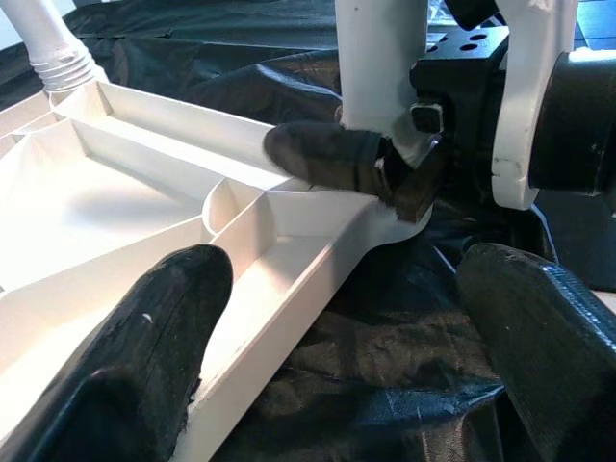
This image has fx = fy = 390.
Order pixel (60, 99) and pixel (181, 254) by distance to the camera: which is closest? Answer: Pixel (181, 254).
Pixel (139, 170): more than 10 cm from the lens or not? Reply YES or NO. Answer: YES.
Q: distance between pixel (60, 99) and pixel (298, 357)? Answer: 30.6 cm.
Please report the distance between the lens and pixel (440, 71). Answer: 12.9 cm.
Is pixel (567, 294) at a shallower depth than pixel (366, 295)? Reply YES or NO. Answer: YES.
what is distance between pixel (181, 254) and pixel (440, 71) Answer: 10.0 cm.
